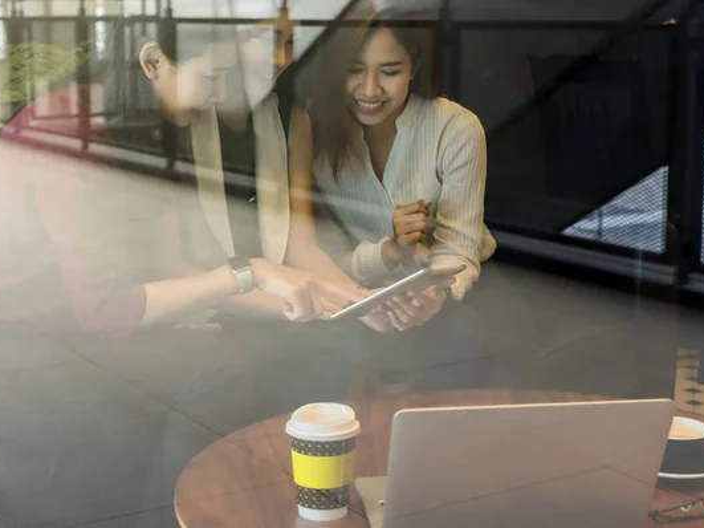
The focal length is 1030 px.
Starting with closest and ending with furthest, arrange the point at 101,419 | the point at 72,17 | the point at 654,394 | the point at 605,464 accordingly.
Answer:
the point at 605,464 → the point at 72,17 → the point at 101,419 → the point at 654,394

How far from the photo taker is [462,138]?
1815mm

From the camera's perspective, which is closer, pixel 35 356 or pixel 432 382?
pixel 35 356

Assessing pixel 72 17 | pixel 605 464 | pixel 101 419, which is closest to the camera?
pixel 605 464

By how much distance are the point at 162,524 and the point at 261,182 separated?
0.59 meters

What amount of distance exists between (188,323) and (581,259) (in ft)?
4.43

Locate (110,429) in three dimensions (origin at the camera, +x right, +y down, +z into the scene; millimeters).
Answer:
(-371, 254, 1579)

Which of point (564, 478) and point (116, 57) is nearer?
point (564, 478)

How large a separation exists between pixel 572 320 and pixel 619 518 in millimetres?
1475

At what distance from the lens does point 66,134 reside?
1319mm

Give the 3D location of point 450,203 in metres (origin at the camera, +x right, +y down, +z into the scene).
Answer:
(0.17, -0.10, 1.78)

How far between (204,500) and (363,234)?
74cm

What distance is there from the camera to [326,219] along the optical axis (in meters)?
1.62

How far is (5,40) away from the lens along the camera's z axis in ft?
4.04

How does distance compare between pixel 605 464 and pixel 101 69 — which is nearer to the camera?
pixel 605 464

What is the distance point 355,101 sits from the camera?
1.63m

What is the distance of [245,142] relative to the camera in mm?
1483

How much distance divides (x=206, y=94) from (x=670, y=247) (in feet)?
5.70

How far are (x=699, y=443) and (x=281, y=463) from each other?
452 millimetres

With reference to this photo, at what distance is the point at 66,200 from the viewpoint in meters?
1.32

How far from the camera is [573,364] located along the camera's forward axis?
2324 mm

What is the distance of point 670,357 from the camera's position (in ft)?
8.96

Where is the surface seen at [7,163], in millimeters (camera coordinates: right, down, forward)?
(-428, -124, 1278)
